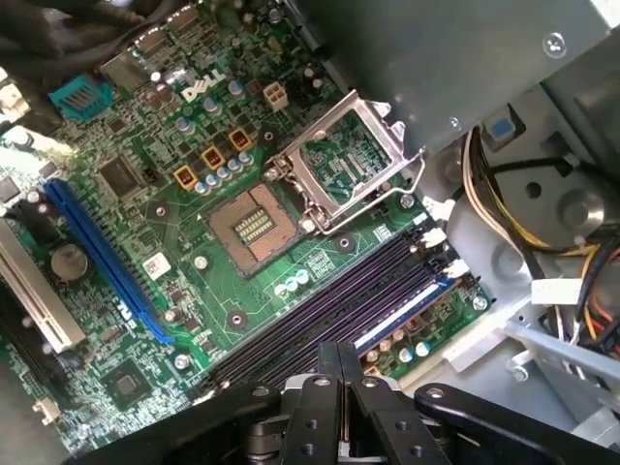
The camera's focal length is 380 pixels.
The white latch seen at (455, 267) sits 20cm from the camera.
The z-distance from the camera to the ram seen at (401, 309) is 20cm.
distance from the motherboard seen at (127, 292) to the open processor socket seen at (251, 224) is roughly 8cm
Relative to the camera, the motherboard seen at (127, 292) sits at a depth of 21cm.
The distance between the lens and the open processor socket seen at (251, 224) is 22cm.
The photo places the point at (230, 298) at a depth of 22cm.
